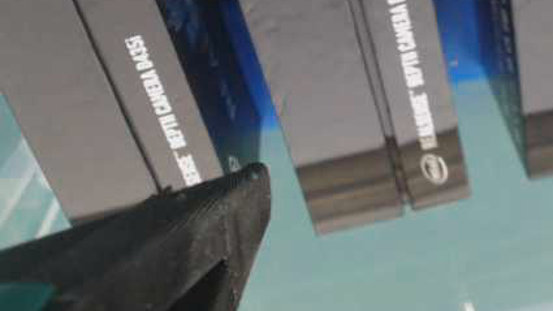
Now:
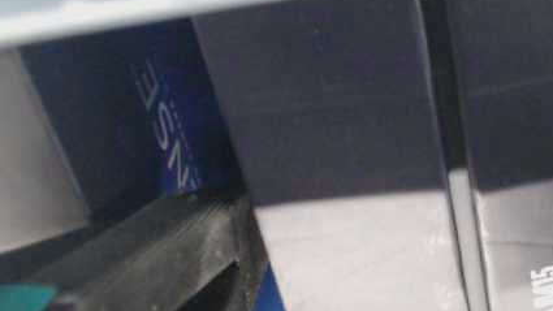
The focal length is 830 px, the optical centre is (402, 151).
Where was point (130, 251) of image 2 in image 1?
on the gripper
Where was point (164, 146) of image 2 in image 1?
out of view
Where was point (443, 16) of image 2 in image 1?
out of view
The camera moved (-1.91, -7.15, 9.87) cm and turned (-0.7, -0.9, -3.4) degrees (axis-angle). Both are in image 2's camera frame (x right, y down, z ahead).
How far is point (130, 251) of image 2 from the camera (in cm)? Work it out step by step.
Same point in image 1: it moves with the camera, so can't triangulate
Depth ~ 11.2 cm
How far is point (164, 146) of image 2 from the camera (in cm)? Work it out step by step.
Same point in image 1: out of view, so can't triangulate
Depth ~ 16.5 cm
